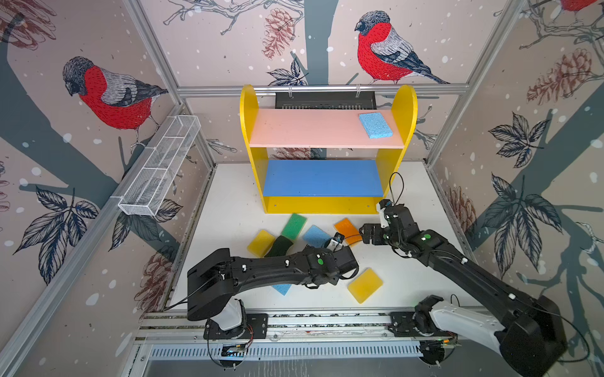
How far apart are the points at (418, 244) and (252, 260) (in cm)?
40.2
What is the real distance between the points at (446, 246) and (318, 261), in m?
0.312
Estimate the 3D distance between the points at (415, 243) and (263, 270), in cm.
37.6
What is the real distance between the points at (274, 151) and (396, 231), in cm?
79.3
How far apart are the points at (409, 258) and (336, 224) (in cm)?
41.5
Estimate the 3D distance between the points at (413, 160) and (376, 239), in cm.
71.5
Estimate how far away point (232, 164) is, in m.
1.262
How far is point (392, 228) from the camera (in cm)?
64.5
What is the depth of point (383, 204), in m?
0.747
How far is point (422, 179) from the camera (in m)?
1.167
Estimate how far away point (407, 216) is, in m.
0.625
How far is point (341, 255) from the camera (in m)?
0.604
